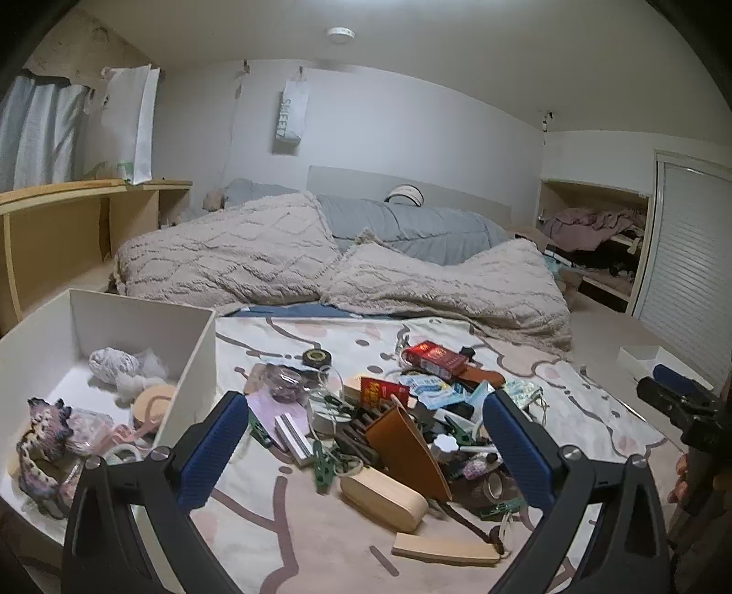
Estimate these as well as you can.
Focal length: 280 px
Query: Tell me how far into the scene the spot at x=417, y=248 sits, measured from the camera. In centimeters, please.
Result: 100.5 centimeters
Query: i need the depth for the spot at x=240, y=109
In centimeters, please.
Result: 94.7 centimeters
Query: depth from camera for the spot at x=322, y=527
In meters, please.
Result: 0.197 meters
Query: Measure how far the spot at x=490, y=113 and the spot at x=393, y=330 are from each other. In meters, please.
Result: 1.456 meters
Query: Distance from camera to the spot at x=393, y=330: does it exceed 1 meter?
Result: No
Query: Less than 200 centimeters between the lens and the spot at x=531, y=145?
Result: Yes
